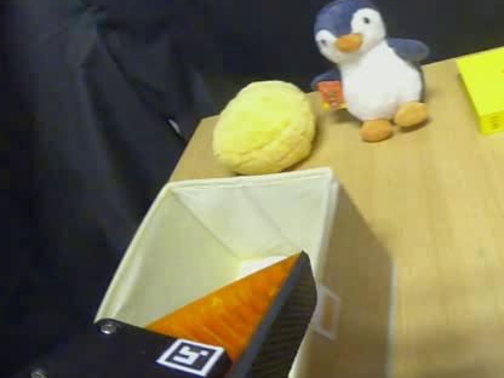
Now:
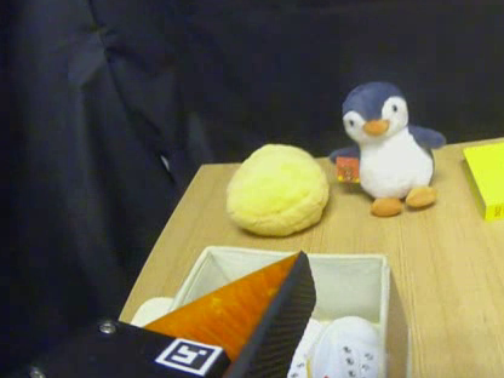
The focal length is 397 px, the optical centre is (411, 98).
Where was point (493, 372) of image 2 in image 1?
[490, 308]
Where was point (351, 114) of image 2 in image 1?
[322, 33]
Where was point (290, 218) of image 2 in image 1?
[274, 153]
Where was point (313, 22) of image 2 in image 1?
out of view
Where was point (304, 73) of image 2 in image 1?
[289, 11]
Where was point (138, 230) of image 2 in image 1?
hidden
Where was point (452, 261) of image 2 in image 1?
[446, 180]
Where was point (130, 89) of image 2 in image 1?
[128, 59]
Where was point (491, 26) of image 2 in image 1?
out of view
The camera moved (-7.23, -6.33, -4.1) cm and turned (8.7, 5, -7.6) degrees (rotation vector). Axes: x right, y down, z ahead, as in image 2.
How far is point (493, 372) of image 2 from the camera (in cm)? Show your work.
Same point in image 1: (490, 308)
Lens distortion: too large to triangulate
Depth ≈ 31.3 cm
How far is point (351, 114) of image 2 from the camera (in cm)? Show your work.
Same point in image 1: (322, 33)
Lens distortion: too large to triangulate
Depth ≈ 56.2 cm
